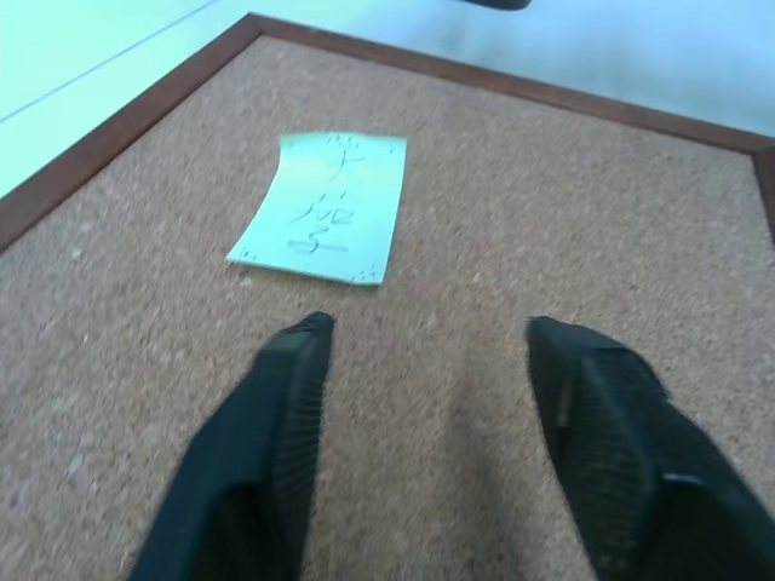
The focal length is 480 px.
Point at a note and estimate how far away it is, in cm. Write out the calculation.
Location: (323, 223)
Opposite edges: (269, 190), (396, 214)
Size in pixels = sqrt((396 - 269)**2 + (214 - 190)**2) = 129 px
Actual size ~ 5.0 cm
Distance = focal length * actual size / size in pixels = 480 * 5.0 / 129 = 18.6 cm
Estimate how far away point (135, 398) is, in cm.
12.7
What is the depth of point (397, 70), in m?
0.250
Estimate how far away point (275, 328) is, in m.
0.144
